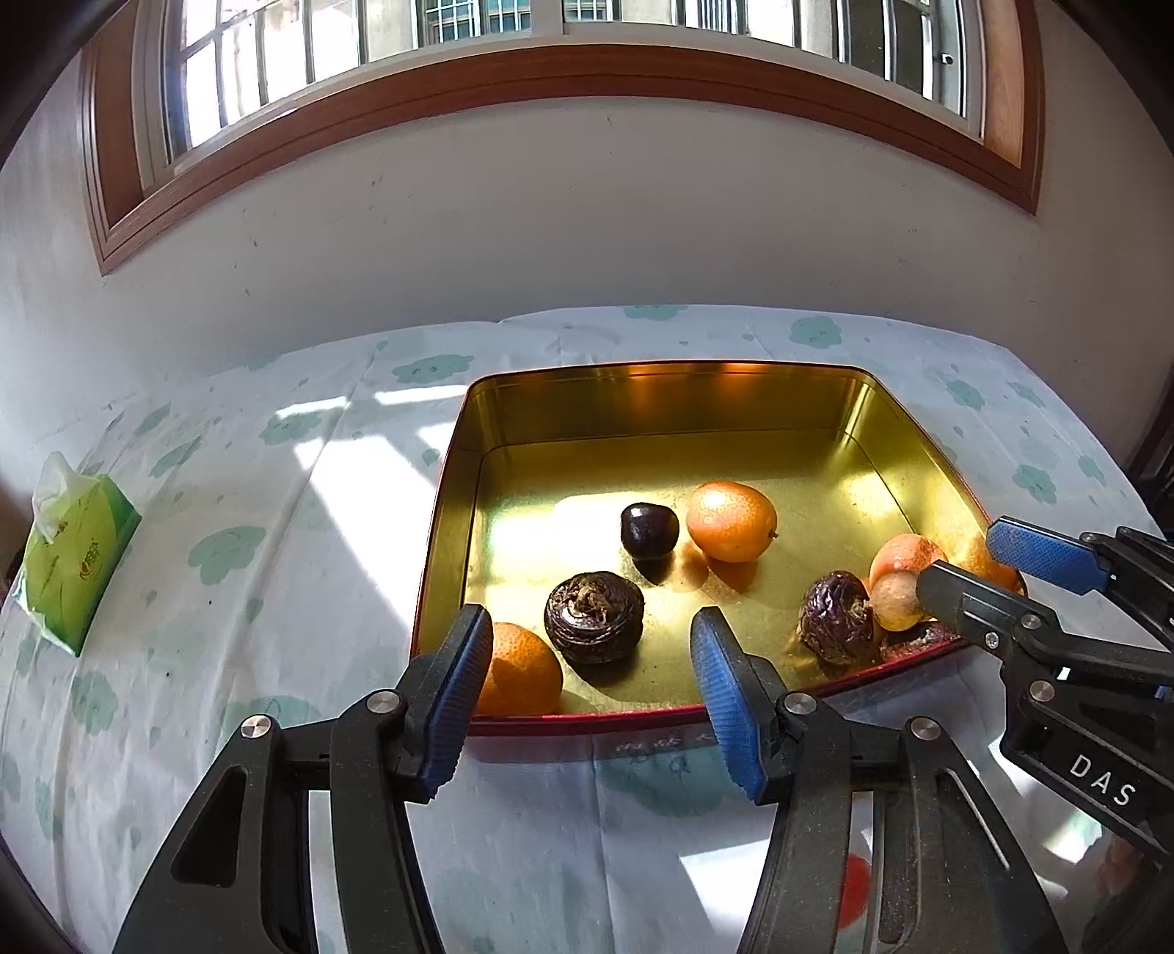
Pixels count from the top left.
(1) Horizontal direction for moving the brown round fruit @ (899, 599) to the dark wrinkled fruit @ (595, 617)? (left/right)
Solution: left
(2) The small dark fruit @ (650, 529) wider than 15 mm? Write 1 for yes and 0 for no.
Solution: 1
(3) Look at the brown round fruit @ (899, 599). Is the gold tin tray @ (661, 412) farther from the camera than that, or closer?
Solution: farther
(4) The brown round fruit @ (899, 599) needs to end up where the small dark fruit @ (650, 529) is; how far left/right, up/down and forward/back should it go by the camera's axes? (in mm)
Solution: left: 88 mm; up: 24 mm; forward: 57 mm
